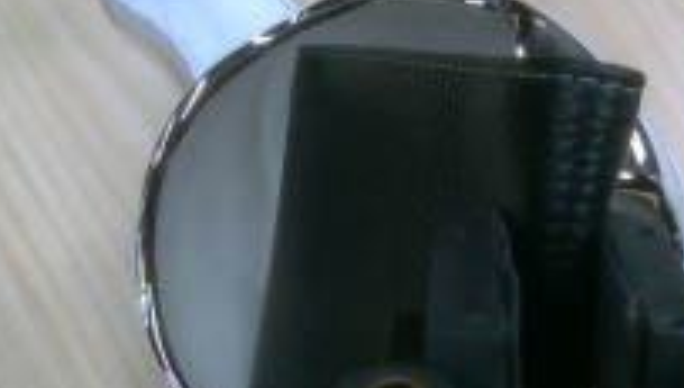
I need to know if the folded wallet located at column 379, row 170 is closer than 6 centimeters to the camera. nope
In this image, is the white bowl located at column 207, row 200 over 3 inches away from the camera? yep
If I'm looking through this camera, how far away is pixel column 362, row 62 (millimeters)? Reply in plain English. The estimated depth of pixel column 362, row 62 from the camera is 145 millimeters.
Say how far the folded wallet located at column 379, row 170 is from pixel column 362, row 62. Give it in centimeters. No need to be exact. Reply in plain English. The real-world distance between the folded wallet located at column 379, row 170 and pixel column 362, row 62 is approximately 2 centimeters.
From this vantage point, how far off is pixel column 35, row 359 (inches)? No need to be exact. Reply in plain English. The distance from the camera to pixel column 35, row 359 is 9 inches.
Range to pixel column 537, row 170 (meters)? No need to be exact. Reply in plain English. In camera coordinates, pixel column 537, row 170 has a depth of 0.09 meters.
